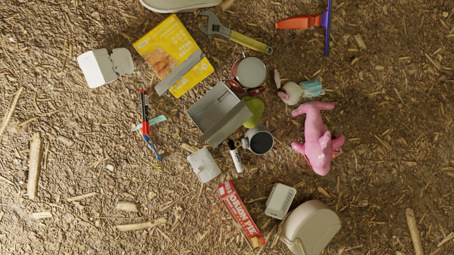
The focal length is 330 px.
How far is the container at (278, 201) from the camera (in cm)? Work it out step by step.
Edge pixels: (286, 185), (272, 217)
Real span ≈ 12.9 cm
Span in the image = √((286 - 272)² + (217 - 185)²) = 35 px
Distance from the camera = focal length · real span / span in the image = 330 · 12.9 / 35 = 121.6 cm
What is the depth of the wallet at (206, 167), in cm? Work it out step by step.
Edge pixels: (195, 151), (212, 179)
Real span ≈ 11.4 cm
Span in the image = √((212 - 195)² + (179 - 151)²) = 33 px
Distance from the camera = focal length · real span / span in the image = 330 · 11.4 / 33 = 114.0 cm
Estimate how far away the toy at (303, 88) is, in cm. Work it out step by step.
Edge pixels: (274, 81), (325, 93)
Real span ≈ 18.0 cm
Span in the image = √((325 - 274)² + (93 - 81)²) = 52 px
Distance from the camera = focal length · real span / span in the image = 330 · 18.0 / 52 = 114.2 cm
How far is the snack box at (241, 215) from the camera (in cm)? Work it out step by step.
Edge pixels: (222, 183), (258, 247)
Real span ≈ 26.3 cm
Span in the image = √((258 - 222)² + (247 - 183)²) = 73 px
Distance from the camera = focal length · real span / span in the image = 330 · 26.3 / 73 = 118.9 cm
